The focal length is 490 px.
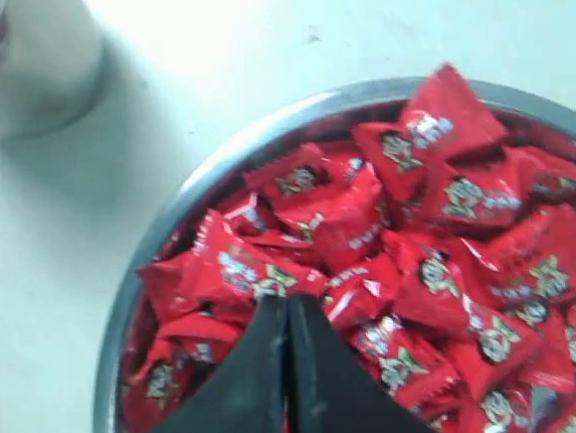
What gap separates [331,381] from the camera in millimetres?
80

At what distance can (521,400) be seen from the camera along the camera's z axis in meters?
0.19

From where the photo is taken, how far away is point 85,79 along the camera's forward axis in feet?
0.64

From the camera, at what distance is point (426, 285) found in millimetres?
169

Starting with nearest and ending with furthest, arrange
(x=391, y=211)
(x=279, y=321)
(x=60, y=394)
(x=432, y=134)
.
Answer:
1. (x=279, y=321)
2. (x=432, y=134)
3. (x=391, y=211)
4. (x=60, y=394)

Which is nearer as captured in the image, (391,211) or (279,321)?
(279,321)

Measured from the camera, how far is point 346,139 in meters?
0.19

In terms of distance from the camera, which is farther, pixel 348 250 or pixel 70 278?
pixel 70 278

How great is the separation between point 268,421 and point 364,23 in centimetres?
18.8

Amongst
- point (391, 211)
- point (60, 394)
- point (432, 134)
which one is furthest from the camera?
point (60, 394)

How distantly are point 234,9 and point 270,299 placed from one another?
6.03 inches

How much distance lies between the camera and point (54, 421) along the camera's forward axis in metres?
0.21

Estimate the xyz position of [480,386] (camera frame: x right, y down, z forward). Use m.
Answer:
(0.066, 0.058, 0.173)

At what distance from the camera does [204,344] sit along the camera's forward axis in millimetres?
179

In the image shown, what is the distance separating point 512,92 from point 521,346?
0.09m

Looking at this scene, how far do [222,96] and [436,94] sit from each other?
0.09 meters

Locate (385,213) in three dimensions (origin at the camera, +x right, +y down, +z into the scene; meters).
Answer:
(0.037, -0.001, 0.186)

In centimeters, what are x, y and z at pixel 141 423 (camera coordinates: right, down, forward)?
(-4.8, 6.8, 16.7)

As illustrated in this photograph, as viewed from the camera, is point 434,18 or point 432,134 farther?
point 434,18

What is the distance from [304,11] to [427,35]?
0.06 meters

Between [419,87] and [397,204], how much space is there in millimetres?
43

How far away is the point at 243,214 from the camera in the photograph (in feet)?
0.61

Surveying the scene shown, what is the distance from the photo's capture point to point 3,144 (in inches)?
8.56
